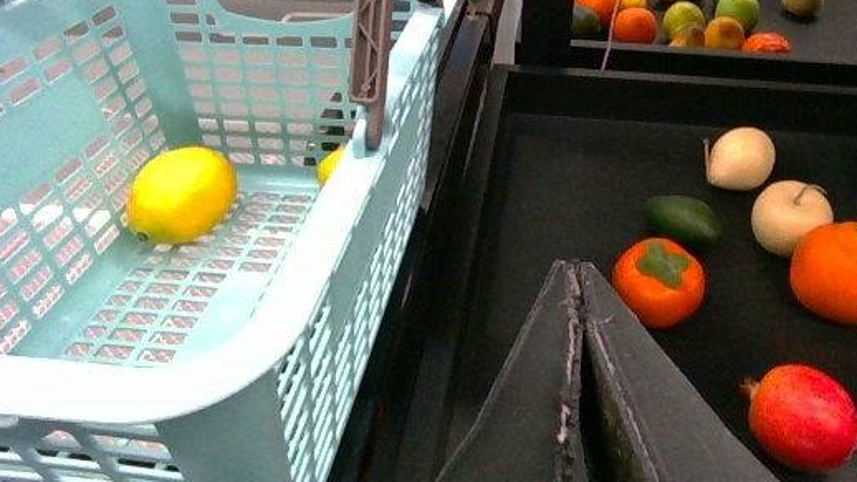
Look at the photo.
Question: how wide would u say the red fruit is
(Unit: inches) Digits only.
Answer: 3.1

Question: Estimate the distance that separates the red fruit @ (804, 418) and the bright-yellow lemon @ (182, 194). (Unit: inches) Digits only.
Answer: 19.2

Question: Do you think the persimmon or the bright-yellow lemon is closer to the camera?
Answer: bright-yellow lemon

Question: Compute the depth of the black shelf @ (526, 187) in camera coordinates. (Unit: inches) Digits only.
Answer: 32.6

